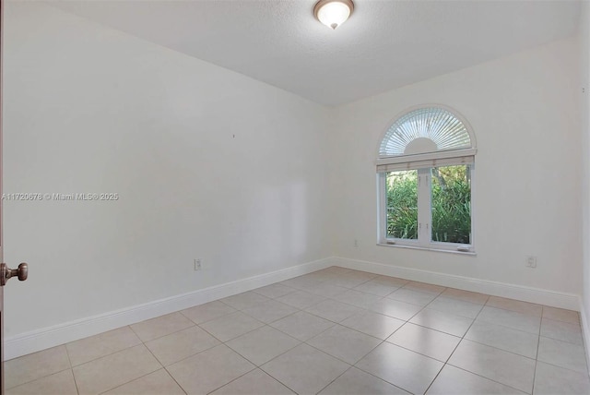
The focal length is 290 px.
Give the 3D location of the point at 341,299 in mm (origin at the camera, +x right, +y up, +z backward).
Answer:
(514, -1124, -3246)

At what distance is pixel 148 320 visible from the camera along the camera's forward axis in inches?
108

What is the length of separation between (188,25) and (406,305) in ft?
11.2

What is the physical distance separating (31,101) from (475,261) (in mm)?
4554

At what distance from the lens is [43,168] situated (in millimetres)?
2303

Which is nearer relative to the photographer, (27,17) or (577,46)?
(27,17)

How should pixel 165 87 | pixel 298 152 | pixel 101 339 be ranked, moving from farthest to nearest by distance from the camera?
pixel 298 152, pixel 165 87, pixel 101 339

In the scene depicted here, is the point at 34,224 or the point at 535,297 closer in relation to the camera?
the point at 34,224

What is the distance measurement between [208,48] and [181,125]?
83 cm

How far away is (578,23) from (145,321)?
15.6 feet

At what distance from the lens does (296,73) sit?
11.8 ft

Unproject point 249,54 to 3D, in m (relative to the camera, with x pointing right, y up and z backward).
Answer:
(-0.49, 1.52, -3.13)

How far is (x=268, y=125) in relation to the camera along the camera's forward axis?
3934 mm

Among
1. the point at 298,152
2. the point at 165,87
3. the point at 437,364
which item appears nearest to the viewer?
the point at 437,364

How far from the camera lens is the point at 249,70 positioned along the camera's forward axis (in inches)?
138

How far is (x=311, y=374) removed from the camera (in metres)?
1.92

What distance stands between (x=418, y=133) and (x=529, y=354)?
2.72m

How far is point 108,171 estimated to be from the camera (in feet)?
8.54

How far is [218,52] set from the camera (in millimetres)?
3070

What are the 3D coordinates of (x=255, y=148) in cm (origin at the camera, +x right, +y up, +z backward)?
(-50, 63, -376)

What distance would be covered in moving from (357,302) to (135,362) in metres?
2.09

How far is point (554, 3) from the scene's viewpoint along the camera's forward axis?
2363 mm
